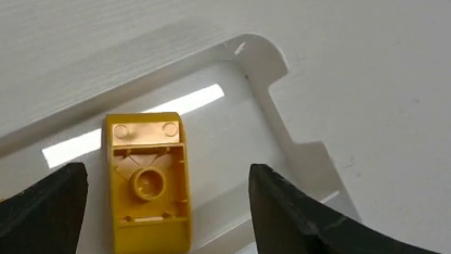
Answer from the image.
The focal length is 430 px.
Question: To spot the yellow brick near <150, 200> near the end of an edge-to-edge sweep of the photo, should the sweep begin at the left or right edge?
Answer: right

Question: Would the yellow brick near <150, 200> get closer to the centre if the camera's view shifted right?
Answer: no

